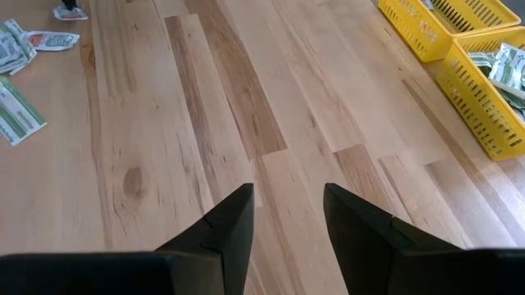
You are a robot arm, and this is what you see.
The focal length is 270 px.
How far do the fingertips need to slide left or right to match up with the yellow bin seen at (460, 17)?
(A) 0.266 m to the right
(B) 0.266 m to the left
A
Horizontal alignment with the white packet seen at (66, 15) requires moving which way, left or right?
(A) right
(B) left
B
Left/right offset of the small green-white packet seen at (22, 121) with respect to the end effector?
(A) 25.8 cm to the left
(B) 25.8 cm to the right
A
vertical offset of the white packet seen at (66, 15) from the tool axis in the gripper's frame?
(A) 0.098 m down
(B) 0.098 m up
B
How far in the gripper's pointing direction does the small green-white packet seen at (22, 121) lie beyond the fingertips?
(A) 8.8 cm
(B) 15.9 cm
B
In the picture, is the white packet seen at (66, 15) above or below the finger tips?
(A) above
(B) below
A
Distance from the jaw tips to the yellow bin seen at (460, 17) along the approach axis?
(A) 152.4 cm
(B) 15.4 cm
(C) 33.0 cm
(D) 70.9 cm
C
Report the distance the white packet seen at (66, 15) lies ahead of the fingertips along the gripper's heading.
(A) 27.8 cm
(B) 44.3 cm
A
